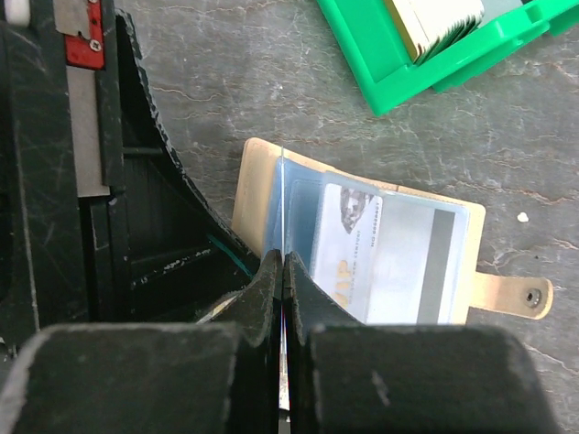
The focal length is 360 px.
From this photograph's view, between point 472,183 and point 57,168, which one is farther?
point 472,183

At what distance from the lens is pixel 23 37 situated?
0.224ft

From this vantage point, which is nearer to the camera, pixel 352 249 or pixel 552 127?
pixel 352 249

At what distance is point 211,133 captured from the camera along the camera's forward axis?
20.9 centimetres

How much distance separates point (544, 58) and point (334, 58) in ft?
0.464

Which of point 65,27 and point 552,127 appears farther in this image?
point 552,127

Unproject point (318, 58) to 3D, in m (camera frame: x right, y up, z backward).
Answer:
(0.018, 0.097, -0.218)

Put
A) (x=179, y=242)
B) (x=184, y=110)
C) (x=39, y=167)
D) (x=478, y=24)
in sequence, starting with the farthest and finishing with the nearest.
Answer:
(x=184, y=110)
(x=478, y=24)
(x=179, y=242)
(x=39, y=167)

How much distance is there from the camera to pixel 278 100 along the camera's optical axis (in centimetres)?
21.4

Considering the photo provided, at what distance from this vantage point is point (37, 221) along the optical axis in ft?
0.239

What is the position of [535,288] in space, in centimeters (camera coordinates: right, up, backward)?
(13.5, -3.9, -19.6)

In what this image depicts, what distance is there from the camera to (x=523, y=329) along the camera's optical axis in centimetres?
22.6

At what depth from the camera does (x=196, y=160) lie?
207mm

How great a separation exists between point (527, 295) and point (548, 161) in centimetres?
9.4

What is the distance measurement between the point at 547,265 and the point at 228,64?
23.6cm

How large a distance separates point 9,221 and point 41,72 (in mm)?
32

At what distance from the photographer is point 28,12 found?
0.070 metres

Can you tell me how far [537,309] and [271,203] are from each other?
15.2 cm

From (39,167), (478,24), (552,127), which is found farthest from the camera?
(552,127)

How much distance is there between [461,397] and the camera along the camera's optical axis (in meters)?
0.030

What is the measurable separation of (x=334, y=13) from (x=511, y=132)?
13.8 cm

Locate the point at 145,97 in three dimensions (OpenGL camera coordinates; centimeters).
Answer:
(-4.1, 3.4, -10.3)

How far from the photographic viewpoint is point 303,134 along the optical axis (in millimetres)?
215
